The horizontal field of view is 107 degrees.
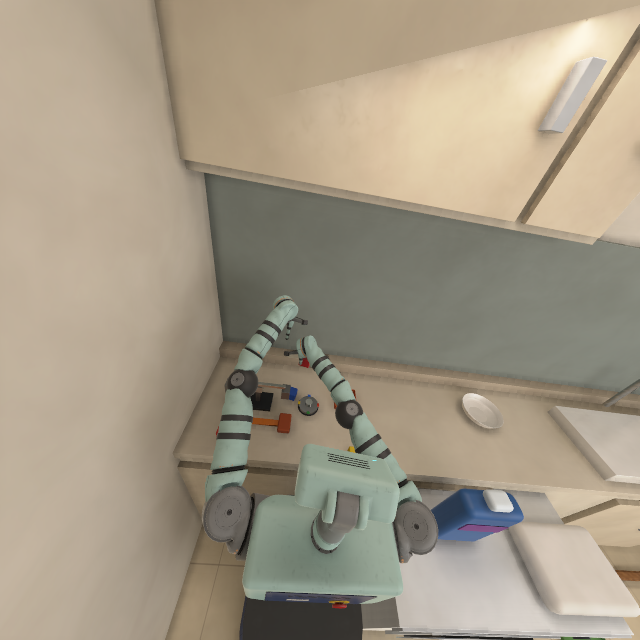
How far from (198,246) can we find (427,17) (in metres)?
0.94

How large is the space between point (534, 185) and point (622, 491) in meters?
1.55

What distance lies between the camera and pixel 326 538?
0.45m

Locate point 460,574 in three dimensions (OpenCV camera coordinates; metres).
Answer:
(0.549, 0.994, 0.916)

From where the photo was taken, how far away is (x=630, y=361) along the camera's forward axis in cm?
147.0

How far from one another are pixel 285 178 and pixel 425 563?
152.6 centimetres

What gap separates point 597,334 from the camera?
1.34 metres

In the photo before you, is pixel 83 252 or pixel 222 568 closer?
pixel 83 252

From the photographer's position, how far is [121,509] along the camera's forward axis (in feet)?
2.29

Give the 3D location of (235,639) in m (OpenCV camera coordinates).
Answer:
(-0.436, 1.648, 1.210)

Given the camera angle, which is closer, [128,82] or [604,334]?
[128,82]

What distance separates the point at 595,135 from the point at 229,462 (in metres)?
1.37

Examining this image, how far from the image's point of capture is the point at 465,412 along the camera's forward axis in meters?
1.34

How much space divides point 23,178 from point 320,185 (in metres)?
0.68

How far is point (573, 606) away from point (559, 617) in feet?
0.27

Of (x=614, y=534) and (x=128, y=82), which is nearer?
(x=128, y=82)

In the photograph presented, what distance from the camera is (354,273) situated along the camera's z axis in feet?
3.76

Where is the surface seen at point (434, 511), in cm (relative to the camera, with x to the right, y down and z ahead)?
(47.2, 78.9, 96.6)

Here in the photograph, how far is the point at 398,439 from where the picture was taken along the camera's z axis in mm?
1178

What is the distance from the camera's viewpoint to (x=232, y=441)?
59.8 cm

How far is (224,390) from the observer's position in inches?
48.73

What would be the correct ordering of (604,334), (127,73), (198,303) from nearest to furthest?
(127,73) → (198,303) → (604,334)

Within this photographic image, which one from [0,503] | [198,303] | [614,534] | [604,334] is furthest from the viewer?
[614,534]
